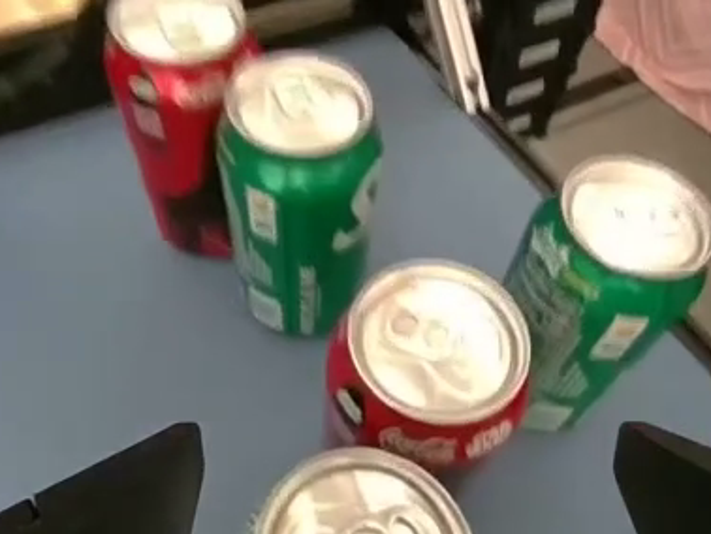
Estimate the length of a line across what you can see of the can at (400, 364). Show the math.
True size ≈ 6.2 cm
Opposite edges: (326, 364), (529, 364)
Size in the image = 529 - 326 = 203 px
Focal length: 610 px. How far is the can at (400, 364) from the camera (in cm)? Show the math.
Depth = focal length * true size / size in the image = 610 * 6.2 / 203 = 18.6 cm
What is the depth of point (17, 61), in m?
0.375
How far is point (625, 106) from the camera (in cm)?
167.3
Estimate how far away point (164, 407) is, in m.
0.290
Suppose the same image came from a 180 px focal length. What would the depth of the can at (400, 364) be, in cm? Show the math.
Depth = focal length * true size / size in the image = 180 * 6.2 / 203 = 5.5 cm
